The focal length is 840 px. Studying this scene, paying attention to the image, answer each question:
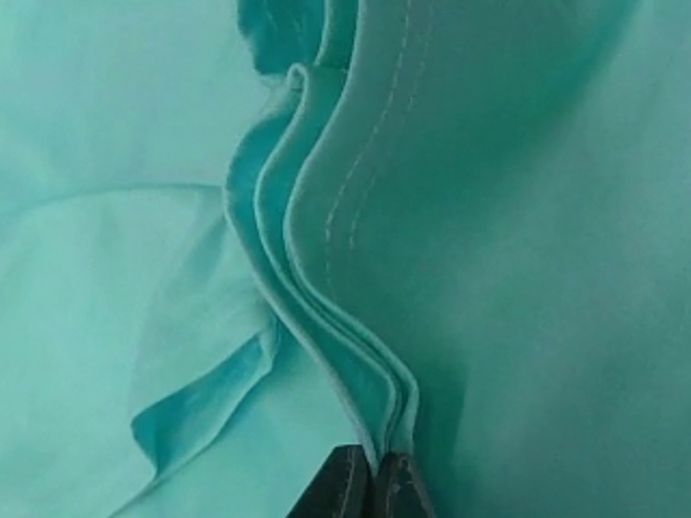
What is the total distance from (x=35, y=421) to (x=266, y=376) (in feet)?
0.368

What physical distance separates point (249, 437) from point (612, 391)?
0.441 ft

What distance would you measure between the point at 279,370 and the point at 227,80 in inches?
3.76

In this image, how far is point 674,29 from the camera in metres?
0.198

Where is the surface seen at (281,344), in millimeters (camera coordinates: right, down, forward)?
(-20, 28, 270)

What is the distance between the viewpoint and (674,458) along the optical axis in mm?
190

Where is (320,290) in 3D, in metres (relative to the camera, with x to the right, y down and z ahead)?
(-0.004, 0.006, 0.156)

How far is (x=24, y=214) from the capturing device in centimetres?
33.0

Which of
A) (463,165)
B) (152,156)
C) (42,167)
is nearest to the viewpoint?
(463,165)

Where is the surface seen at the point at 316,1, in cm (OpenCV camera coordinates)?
(-0.6, -5.2, 17.5)

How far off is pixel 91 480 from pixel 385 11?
230 millimetres

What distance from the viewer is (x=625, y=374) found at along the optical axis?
0.190 meters

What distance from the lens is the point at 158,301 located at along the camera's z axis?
284mm

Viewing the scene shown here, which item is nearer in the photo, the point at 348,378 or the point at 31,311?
the point at 348,378

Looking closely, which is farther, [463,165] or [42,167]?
[42,167]

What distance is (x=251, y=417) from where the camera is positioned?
0.281 m

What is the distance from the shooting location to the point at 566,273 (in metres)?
0.192

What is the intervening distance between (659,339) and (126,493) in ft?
0.667

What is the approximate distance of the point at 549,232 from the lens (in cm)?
19.4

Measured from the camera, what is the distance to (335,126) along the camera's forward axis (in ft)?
0.499

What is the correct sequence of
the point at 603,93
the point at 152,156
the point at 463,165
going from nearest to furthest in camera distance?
the point at 463,165
the point at 603,93
the point at 152,156

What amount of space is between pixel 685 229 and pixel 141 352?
6.99 inches
